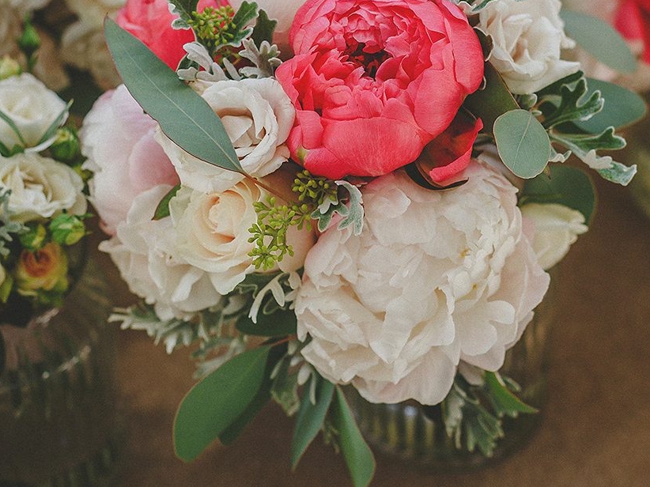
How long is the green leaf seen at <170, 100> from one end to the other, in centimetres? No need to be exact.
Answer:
Approximately 9 cm.
